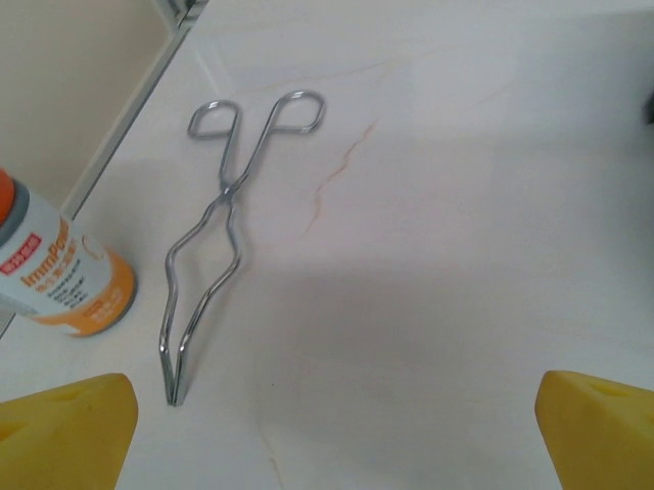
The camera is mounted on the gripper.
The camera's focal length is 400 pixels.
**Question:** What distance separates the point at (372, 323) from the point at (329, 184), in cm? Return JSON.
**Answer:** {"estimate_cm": 9.8}

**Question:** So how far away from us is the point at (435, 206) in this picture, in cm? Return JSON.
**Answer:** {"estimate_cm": 23.4}

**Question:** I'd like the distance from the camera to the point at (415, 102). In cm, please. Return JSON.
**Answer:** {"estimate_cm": 28.2}

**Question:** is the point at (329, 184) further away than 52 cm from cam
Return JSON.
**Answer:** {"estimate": false}

